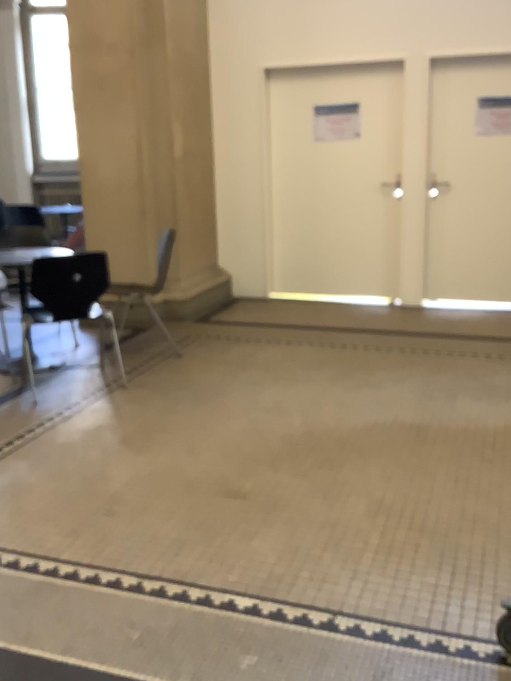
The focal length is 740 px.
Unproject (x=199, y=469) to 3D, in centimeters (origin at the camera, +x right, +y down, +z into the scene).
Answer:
(-24, 56, 323)

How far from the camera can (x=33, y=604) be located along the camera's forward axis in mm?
2333

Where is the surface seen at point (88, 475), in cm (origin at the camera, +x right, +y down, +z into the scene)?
(-71, 58, 319)

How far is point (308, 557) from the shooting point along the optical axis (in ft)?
8.27

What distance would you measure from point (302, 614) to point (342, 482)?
0.89 m

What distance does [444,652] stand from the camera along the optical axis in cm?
205

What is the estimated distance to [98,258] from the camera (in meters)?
4.23

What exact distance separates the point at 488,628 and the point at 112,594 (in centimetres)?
114

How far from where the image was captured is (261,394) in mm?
4173

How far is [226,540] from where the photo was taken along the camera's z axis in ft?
8.67

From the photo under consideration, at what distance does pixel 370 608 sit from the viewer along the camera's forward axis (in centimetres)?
225

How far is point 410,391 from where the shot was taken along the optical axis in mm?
4117

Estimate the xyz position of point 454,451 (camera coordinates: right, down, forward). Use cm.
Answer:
(89, 50, 330)

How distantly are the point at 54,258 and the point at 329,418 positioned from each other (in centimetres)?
183

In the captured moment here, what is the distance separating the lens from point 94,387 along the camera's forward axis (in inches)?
171
